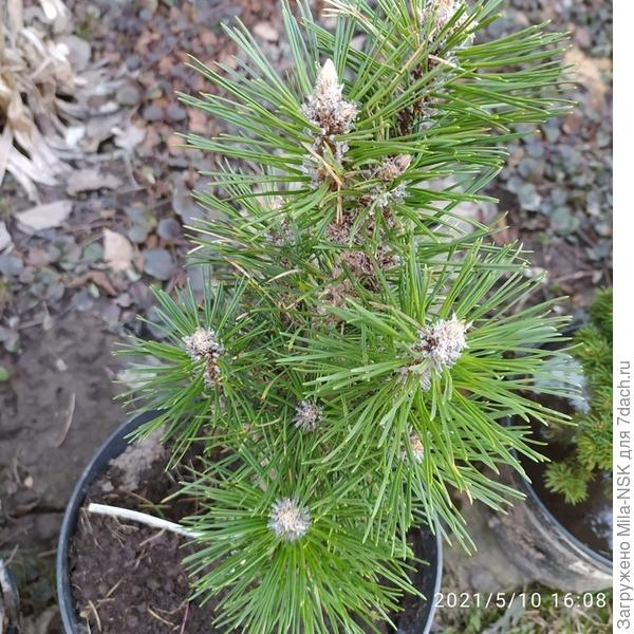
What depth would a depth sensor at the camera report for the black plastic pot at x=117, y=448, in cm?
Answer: 58.9 centimetres
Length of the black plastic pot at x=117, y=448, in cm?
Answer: 21.5 centimetres
